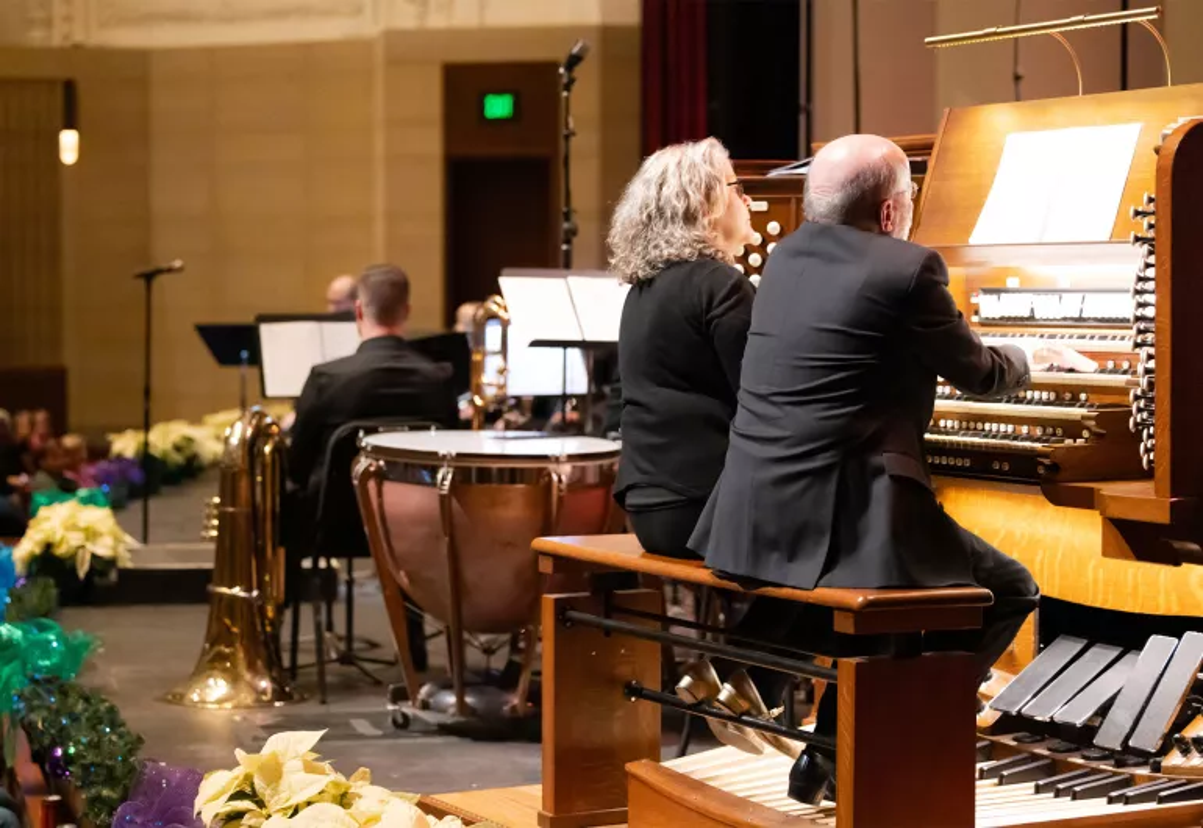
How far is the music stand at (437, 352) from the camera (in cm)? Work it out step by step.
Edges: (412, 337), (464, 393)
Actual size ≈ 30.7 cm
Apparent size = √((464 - 412)² + (393 - 337)²) = 76 px
Focal length ≈ 3600 px
Depth = focal length · actual size / apparent size = 3600 · 30.7 / 76 = 1454.2 cm
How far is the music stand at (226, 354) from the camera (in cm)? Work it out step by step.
Edges: (197, 323), (246, 408)
Actual size ≈ 42.9 cm
Apparent size = √((246 - 197)² + (408 - 323)²) = 98 px
Depth = focal length · actual size / apparent size = 3600 · 42.9 / 98 = 1575.9 cm
